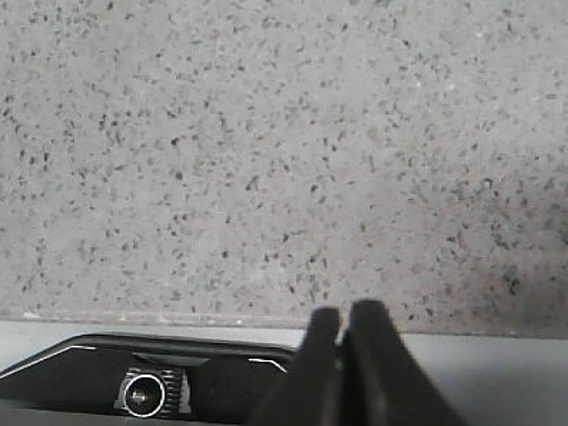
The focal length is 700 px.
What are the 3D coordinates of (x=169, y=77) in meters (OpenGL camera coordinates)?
(-0.036, 0.043, -0.227)

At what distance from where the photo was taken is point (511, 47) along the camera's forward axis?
215 mm

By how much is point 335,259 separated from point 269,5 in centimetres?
8.6

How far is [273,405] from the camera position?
8.5 centimetres

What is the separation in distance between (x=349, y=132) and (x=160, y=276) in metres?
0.072

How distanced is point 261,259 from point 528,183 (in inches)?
3.30

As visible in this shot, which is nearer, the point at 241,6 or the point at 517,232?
the point at 517,232

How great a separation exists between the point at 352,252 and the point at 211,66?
75mm

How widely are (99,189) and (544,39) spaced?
0.481 ft

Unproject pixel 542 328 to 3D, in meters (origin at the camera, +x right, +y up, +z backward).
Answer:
(0.075, -0.033, -0.201)

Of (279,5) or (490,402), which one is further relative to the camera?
(279,5)

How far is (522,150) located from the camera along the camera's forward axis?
0.209 meters

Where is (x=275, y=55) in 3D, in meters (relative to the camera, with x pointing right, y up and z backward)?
(-0.003, 0.051, -0.224)

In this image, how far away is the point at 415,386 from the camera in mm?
87

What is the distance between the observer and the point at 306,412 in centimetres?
8.2

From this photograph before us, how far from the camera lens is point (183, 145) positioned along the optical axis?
0.731 ft

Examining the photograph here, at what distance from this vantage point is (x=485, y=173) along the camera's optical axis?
210 mm

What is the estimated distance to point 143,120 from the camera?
22.6 centimetres

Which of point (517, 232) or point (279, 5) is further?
point (279, 5)

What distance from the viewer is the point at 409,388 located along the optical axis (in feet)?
0.283

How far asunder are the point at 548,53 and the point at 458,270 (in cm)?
7.4
